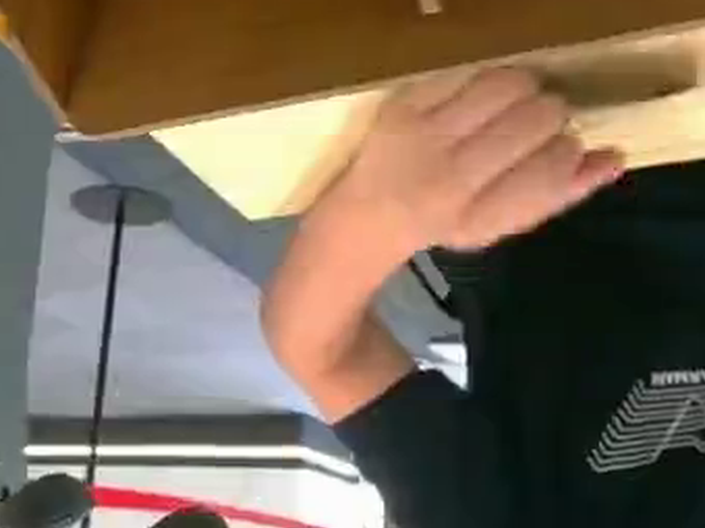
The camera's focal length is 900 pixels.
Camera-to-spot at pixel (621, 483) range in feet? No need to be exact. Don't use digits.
Two feet
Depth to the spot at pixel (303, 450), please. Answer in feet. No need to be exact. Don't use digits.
Eighteen feet
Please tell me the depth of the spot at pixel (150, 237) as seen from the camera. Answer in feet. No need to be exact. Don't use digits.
Nine feet
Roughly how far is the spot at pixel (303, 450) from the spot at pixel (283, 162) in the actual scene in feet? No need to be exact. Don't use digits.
Seventeen feet
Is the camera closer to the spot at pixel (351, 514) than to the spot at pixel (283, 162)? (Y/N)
N
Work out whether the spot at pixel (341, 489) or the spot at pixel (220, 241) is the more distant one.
The spot at pixel (341, 489)
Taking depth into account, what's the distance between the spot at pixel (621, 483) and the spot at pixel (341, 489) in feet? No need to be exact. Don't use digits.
Eighteen feet
